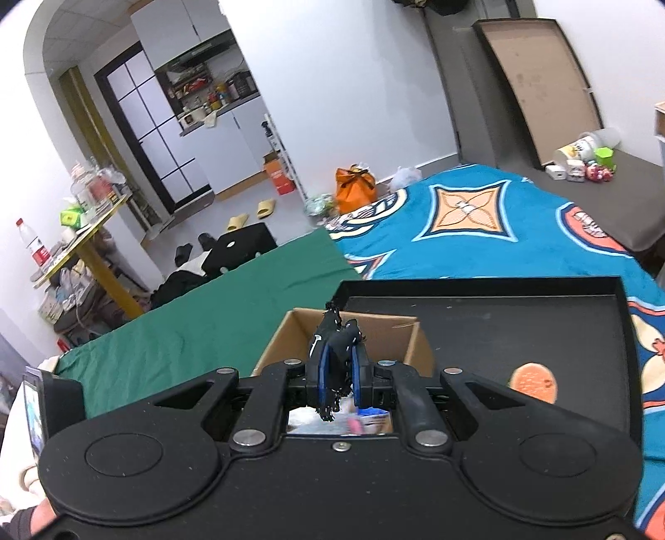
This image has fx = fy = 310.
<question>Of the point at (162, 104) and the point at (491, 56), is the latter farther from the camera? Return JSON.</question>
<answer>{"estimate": false}</answer>
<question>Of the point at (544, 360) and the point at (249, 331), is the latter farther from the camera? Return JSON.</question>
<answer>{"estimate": true}</answer>
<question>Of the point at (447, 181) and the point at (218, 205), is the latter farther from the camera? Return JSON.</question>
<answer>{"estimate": true}</answer>
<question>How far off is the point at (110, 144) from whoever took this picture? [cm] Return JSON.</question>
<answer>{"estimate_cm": 227}</answer>
